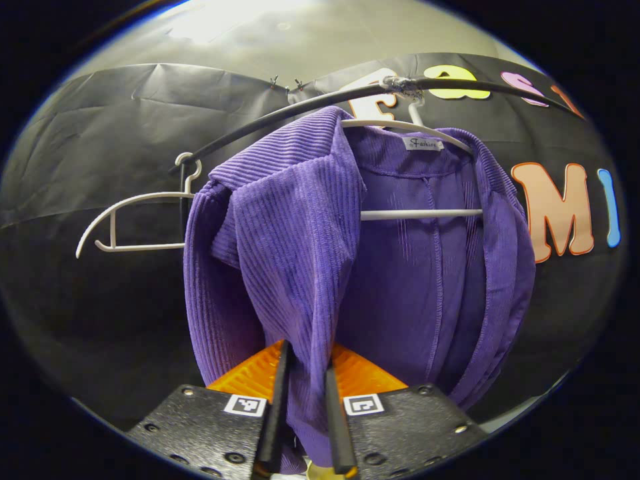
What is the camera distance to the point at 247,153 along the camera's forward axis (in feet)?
0.392

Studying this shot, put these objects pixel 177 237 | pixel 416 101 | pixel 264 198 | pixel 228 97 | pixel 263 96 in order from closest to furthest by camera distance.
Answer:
pixel 264 198
pixel 416 101
pixel 177 237
pixel 228 97
pixel 263 96

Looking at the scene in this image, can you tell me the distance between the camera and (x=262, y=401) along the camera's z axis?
0.055m

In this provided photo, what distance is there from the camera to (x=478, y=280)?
167 mm

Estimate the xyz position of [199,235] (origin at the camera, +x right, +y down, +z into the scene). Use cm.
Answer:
(-7.0, -0.3, 11.1)

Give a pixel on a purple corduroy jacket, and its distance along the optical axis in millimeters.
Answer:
[345, 266], 102 millimeters

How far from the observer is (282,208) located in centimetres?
10.8

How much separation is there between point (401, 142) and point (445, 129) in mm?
69

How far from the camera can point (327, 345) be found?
0.308 ft

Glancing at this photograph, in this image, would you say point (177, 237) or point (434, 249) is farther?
point (177, 237)

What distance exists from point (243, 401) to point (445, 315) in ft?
0.620

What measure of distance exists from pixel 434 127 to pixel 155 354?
1.051 m

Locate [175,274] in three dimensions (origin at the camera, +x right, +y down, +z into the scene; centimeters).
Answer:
(-34.0, 9.2, 41.5)

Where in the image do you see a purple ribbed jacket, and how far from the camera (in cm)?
[293,247], 10.7 cm

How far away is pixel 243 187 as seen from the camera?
0.354ft

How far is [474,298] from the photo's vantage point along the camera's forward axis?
6.60 inches

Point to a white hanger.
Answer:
[413, 213]

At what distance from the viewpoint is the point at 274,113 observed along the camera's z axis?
225mm

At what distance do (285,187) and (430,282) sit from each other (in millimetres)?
153
